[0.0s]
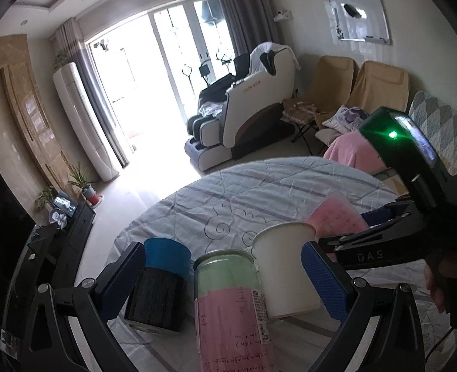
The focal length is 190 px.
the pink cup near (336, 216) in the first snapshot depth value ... 182 mm
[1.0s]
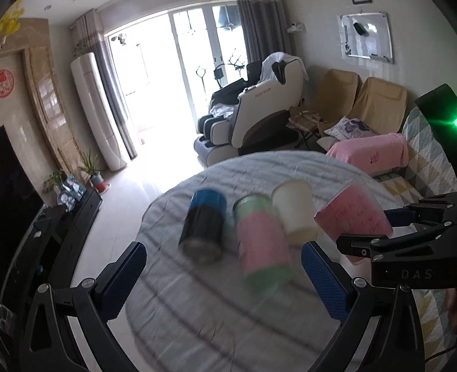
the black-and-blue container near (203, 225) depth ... 255 mm
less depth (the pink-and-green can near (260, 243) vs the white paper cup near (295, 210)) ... the pink-and-green can
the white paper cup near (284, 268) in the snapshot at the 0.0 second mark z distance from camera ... 151 mm
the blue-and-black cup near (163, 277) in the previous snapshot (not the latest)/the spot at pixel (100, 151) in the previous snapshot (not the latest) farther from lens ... the spot at pixel (100, 151) in the previous snapshot (not the latest)
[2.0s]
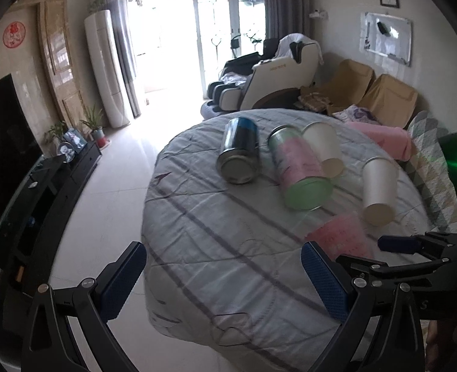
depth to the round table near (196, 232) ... 220 mm
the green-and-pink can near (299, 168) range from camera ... 216 mm
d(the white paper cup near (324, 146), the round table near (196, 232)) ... 228 mm
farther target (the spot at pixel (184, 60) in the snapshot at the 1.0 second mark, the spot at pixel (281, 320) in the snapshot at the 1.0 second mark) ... the spot at pixel (184, 60) in the snapshot at the 1.0 second mark
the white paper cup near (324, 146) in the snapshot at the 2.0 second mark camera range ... 265 mm
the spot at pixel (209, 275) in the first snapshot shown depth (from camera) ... 157 mm
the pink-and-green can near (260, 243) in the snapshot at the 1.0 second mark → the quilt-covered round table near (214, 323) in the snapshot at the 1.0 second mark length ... 118 mm
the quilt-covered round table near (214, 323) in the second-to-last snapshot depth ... 187 mm
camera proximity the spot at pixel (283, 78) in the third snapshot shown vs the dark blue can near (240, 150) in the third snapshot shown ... the dark blue can near (240, 150) in the third snapshot shown
